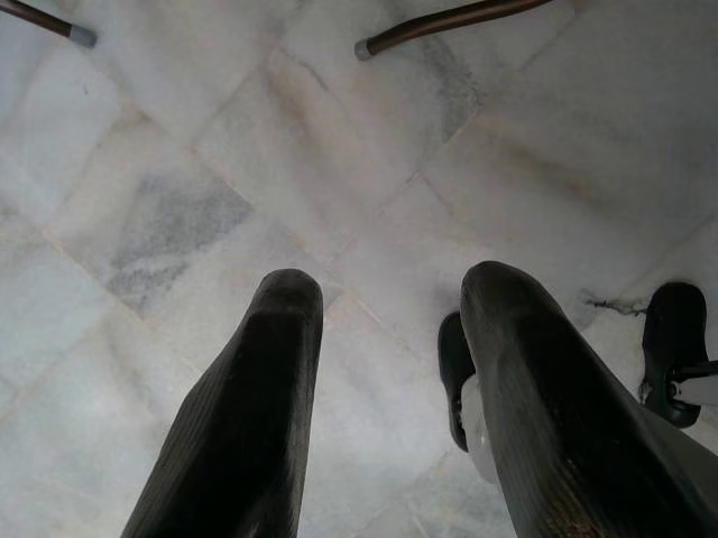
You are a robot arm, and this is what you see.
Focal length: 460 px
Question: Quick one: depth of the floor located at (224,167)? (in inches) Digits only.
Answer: 26.6

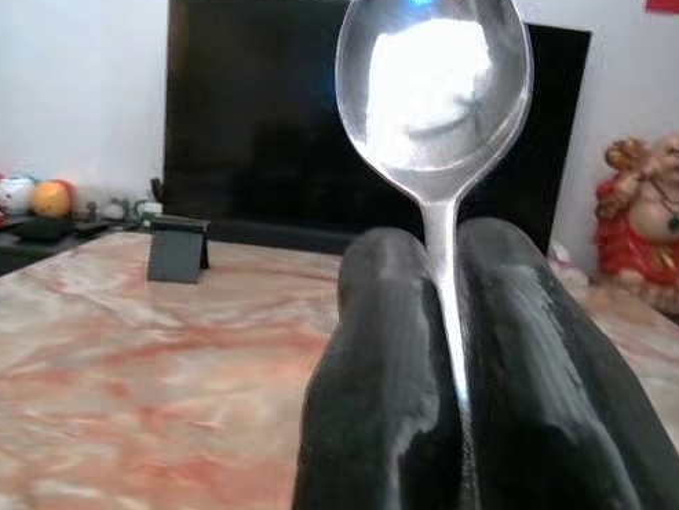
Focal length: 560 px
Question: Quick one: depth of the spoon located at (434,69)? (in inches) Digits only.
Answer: 4.7

